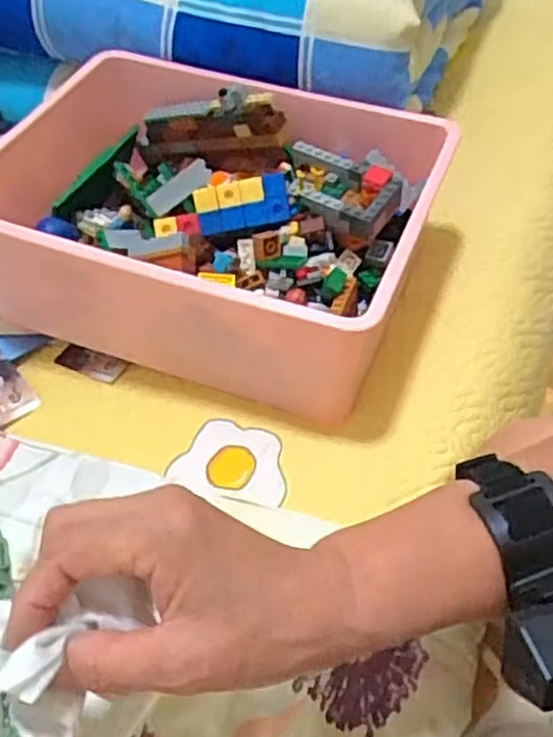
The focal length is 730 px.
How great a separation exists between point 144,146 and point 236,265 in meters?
0.208

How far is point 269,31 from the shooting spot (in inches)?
23.06

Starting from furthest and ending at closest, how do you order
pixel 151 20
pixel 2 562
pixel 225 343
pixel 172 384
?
pixel 151 20 → pixel 172 384 → pixel 225 343 → pixel 2 562

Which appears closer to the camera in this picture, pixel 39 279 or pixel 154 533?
pixel 154 533

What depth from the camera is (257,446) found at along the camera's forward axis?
48.1 cm

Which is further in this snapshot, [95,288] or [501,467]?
[95,288]

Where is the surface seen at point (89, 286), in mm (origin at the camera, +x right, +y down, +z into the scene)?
(-122, -53, 477)

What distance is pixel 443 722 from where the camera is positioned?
361mm

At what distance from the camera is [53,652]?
0.887 feet

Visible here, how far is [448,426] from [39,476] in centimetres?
27.2

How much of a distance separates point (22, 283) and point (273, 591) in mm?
323

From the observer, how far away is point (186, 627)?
26.6 centimetres

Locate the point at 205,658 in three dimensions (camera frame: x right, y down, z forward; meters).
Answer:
(-0.026, 0.106, 0.262)

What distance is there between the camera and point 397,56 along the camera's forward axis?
56.6 centimetres

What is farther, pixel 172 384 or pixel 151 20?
pixel 151 20

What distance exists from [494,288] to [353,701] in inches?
13.56

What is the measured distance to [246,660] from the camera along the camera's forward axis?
265mm

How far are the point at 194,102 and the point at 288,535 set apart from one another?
0.352m

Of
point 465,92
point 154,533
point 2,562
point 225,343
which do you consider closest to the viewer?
point 154,533

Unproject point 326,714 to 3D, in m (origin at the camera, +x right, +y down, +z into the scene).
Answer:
(0.025, 0.172, 0.354)

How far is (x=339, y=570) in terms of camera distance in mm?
292

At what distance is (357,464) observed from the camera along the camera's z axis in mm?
465

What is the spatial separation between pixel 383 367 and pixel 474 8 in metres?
0.516
